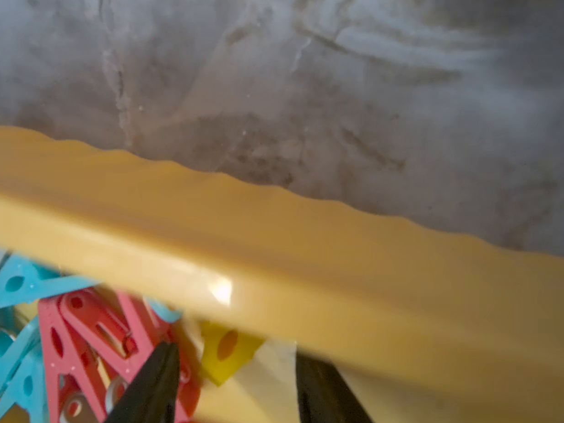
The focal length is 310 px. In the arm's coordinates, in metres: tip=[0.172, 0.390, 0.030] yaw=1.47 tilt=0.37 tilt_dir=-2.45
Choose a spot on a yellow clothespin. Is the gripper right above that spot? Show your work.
Yellow clothespin: pixel (226, 351)
Where the gripper would land: (241, 357)
Error right in the picture ≈ -0.003 m
Error up in the picture ≈ 0.005 m
Picture right, in the arm's axes = (cos(yaw), sin(yaw)) = (cos(1.47), sin(1.47)) = (0.101, 0.995)
Picture up, in the arm's axes = (-sin(yaw), cos(yaw)) = (-0.995, 0.101)
Move = error right * picture right + error up * picture up = -0.003 * (0.101, 0.995) + 0.005 * (-0.995, 0.101) = (-0.005, -0.002) m
Goal = tip + move = (0.172, 0.390) + (-0.005, -0.002) = (0.167, 0.388) m
Distance to move = sqrt((-0.005)^2 + (-0.002)^2) = 0.005 m
Lined up (within 0.02 m)? 0.005 < 0.02, so yes
